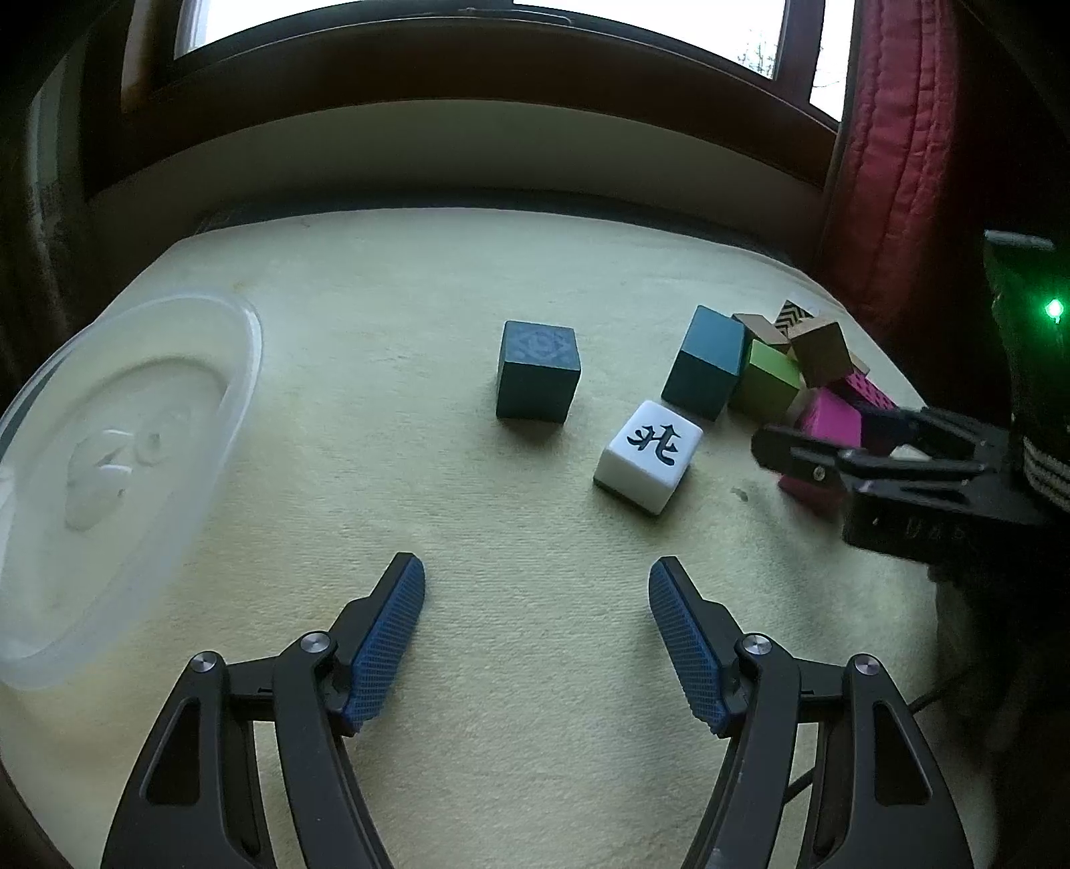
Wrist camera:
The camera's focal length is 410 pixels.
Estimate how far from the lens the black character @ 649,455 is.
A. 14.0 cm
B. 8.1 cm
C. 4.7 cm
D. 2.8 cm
A
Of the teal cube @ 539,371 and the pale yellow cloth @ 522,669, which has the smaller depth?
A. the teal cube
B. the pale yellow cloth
B
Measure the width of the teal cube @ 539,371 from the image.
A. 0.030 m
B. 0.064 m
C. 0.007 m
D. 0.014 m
A
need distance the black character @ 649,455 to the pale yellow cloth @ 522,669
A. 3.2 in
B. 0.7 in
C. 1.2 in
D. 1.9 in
A
